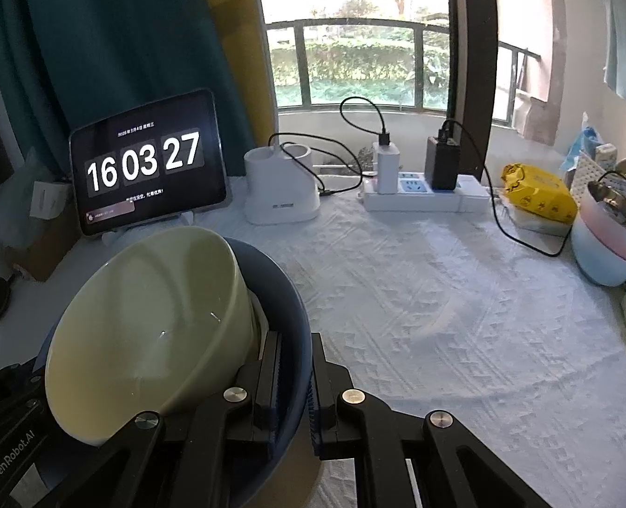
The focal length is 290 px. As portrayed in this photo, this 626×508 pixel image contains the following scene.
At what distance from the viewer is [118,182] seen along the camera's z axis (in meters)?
0.335

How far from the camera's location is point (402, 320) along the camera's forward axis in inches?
9.48

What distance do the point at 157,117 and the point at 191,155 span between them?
3.19 inches

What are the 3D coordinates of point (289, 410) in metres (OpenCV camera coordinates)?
(-0.007, 0.051, 0.084)

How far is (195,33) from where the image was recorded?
0.264 meters

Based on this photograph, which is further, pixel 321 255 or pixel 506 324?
pixel 321 255

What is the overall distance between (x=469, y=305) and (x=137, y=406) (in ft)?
0.917

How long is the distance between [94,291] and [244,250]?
0.327 ft

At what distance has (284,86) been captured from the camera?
1628mm

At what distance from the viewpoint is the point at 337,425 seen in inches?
2.75

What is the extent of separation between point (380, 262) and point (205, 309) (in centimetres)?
19.8

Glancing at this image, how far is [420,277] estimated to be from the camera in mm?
277

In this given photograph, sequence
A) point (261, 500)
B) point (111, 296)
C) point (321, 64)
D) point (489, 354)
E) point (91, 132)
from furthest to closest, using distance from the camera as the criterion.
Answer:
1. point (321, 64)
2. point (91, 132)
3. point (489, 354)
4. point (111, 296)
5. point (261, 500)

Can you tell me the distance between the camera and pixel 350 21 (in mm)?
1309

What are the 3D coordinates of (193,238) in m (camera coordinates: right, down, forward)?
(-0.063, -0.009, 0.141)

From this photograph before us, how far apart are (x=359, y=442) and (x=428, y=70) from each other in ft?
6.707

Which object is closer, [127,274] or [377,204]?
[127,274]

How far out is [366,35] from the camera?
4.499 feet

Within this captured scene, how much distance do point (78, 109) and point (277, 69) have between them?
153.8cm

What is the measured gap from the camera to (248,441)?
0.062 meters

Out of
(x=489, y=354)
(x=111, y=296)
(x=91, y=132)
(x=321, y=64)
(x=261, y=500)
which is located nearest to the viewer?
(x=261, y=500)

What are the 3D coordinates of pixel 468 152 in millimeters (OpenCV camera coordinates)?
(291, -189, 455)

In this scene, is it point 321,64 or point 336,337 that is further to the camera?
point 321,64
